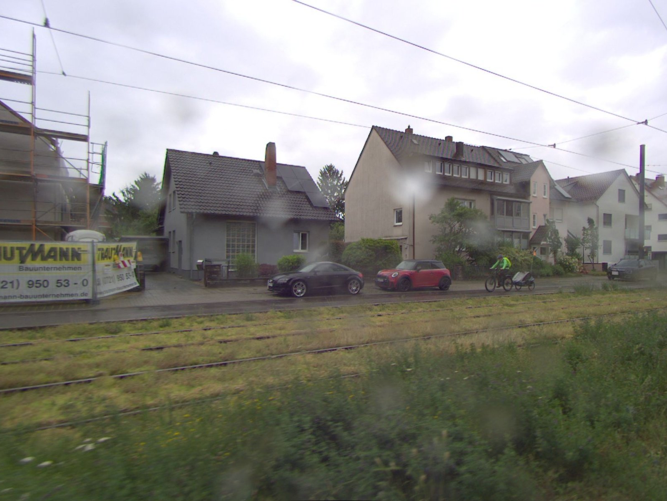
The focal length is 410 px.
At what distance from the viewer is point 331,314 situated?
10.5 meters

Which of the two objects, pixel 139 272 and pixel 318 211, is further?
pixel 318 211

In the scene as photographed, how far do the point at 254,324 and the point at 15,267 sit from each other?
8.63 meters

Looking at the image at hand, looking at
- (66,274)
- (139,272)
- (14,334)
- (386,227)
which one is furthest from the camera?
(386,227)

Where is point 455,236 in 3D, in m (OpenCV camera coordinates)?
(8.43, -0.90, 28.16)

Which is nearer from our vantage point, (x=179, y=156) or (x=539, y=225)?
(x=179, y=156)

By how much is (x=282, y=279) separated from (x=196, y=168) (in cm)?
1331

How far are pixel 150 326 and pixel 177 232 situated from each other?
57.2 feet

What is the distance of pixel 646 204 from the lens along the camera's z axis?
5398 centimetres

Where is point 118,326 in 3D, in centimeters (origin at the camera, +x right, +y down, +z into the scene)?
(-440, 150, 847)

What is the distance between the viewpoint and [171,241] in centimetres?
2720

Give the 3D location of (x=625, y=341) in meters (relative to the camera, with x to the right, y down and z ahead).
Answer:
(3.82, 1.14, 5.30)

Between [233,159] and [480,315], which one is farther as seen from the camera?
[233,159]

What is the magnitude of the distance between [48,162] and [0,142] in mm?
1938

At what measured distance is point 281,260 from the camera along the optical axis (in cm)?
2094

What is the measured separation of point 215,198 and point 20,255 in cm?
1195

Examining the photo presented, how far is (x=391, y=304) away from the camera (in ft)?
39.7

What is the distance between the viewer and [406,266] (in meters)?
18.9

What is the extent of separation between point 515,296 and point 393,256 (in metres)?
9.78

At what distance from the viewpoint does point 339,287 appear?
18.0 metres

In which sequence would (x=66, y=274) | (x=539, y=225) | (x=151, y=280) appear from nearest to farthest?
(x=66, y=274)
(x=151, y=280)
(x=539, y=225)

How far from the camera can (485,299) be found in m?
14.0

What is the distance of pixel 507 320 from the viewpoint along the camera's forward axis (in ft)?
31.7
